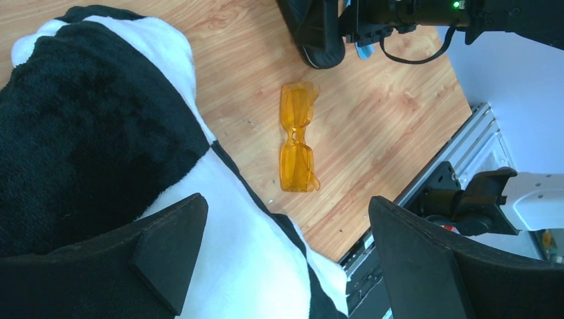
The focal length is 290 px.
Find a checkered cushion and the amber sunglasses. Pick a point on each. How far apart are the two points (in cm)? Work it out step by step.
Checkered cushion: at (86, 133), depth ≈ 15.0 cm
Amber sunglasses: at (296, 148), depth ≈ 37.5 cm
Offset in the image plane ≈ 11.8 cm
Depth offset = 37.5 - 15.0 = 22.5 cm
Distance = sqrt(offset in the image plane^2 + depth offset^2) = sqrt(11.8^2 + 22.5^2) = 25.4 cm
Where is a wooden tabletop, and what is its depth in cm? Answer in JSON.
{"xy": [386, 133], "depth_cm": 47.9}
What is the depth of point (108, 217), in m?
0.141
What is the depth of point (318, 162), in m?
0.412
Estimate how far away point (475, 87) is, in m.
0.642
